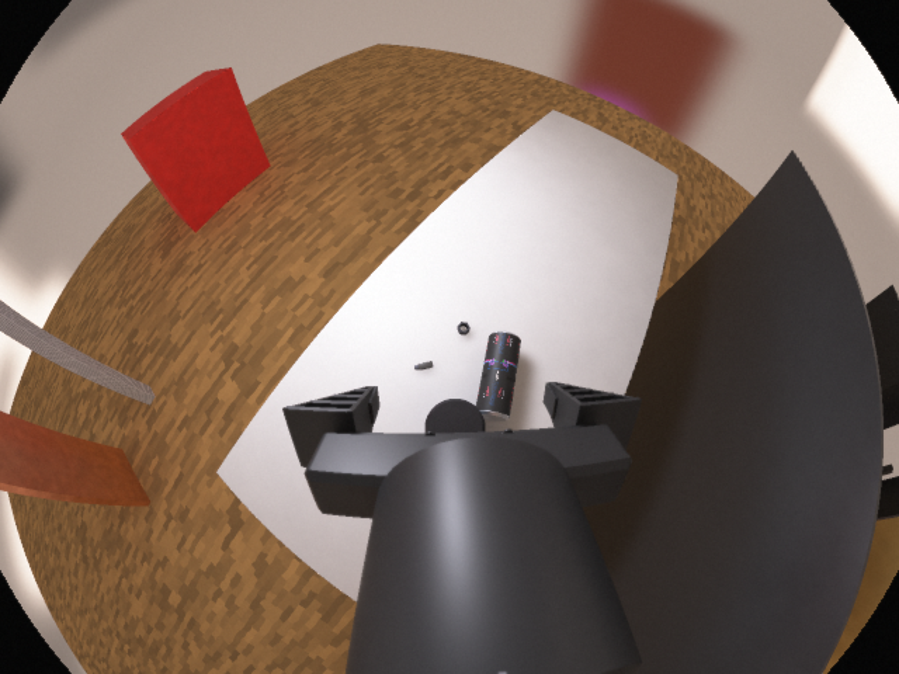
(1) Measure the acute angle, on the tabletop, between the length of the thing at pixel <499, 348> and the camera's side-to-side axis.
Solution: Approximately 78 degrees
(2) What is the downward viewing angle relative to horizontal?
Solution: Approximately 66 degrees
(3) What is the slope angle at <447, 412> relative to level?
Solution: Approximately 1 degree
